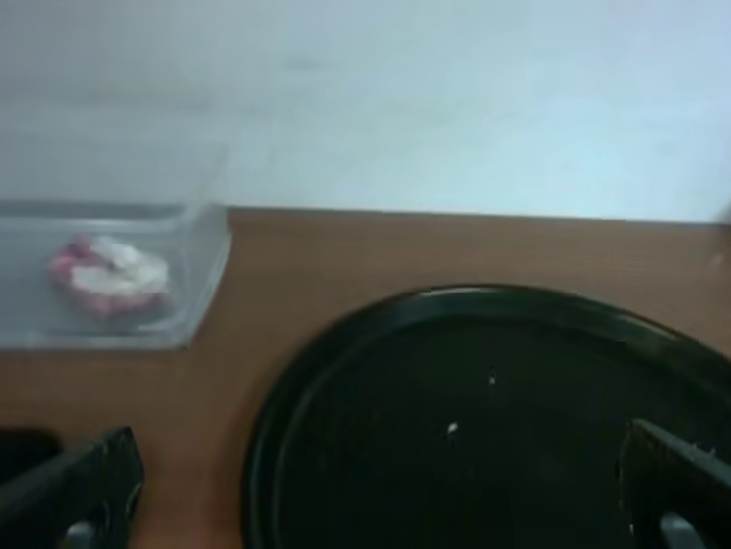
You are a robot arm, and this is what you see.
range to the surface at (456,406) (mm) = 335
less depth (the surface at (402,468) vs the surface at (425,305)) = surface at (402,468)
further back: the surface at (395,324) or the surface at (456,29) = surface at (456,29)
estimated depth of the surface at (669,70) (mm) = 548
